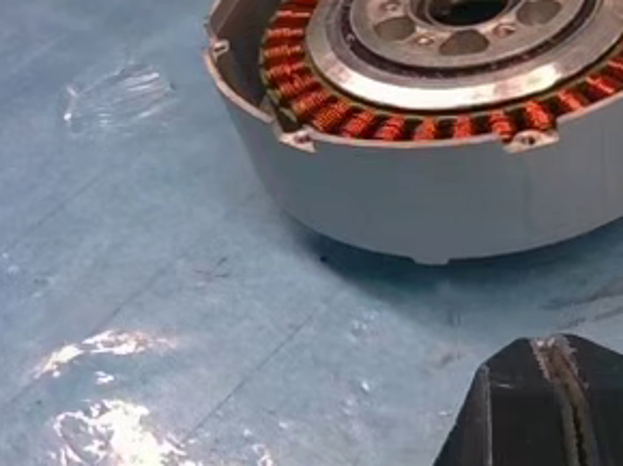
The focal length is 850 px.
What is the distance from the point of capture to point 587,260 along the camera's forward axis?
0.145 meters

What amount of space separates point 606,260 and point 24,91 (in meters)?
0.157

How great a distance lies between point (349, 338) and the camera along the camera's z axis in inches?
5.89

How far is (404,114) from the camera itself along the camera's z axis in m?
0.145

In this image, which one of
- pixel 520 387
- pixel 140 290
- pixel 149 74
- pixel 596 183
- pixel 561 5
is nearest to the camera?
pixel 520 387

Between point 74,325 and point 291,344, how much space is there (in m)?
0.045

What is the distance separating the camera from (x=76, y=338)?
168 mm

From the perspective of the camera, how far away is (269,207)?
0.179 metres

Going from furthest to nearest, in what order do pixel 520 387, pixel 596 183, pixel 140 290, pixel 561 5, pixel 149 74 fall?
pixel 149 74
pixel 140 290
pixel 561 5
pixel 596 183
pixel 520 387

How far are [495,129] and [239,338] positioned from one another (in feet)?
0.195

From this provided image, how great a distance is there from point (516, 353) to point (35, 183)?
143 mm

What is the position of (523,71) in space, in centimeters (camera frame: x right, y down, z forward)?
(3.5, -2.7, 14.0)

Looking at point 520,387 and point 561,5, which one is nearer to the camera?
point 520,387

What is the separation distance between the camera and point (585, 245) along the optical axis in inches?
5.80

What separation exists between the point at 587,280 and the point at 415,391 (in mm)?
36

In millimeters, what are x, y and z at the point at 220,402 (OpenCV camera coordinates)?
(-15, 29, 148)

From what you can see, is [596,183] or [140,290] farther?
[140,290]

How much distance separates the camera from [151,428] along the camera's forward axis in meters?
0.149

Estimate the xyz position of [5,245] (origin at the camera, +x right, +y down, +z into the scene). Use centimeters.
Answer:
(-6.4, 0.3, 19.2)

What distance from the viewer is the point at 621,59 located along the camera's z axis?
0.138 metres

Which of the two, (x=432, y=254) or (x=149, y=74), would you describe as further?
(x=149, y=74)

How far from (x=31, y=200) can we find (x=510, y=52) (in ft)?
0.371

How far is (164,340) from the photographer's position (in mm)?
161
